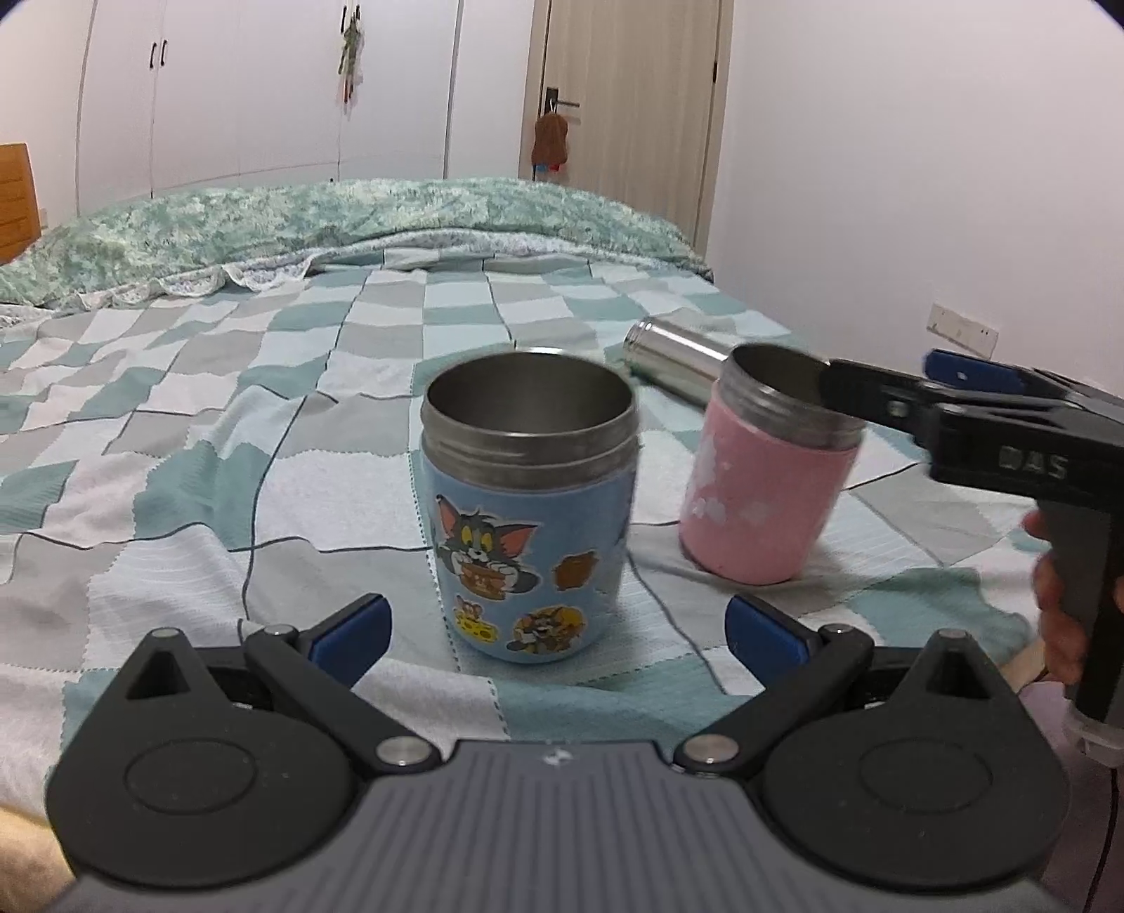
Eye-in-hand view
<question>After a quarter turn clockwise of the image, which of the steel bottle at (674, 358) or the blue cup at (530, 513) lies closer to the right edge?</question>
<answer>The steel bottle.</answer>
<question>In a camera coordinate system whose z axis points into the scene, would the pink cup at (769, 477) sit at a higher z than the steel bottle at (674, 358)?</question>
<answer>No.</answer>
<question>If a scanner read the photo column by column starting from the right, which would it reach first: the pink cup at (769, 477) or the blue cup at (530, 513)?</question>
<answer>The pink cup.</answer>
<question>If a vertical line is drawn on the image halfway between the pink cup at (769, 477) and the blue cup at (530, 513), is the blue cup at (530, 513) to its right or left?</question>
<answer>Left.</answer>
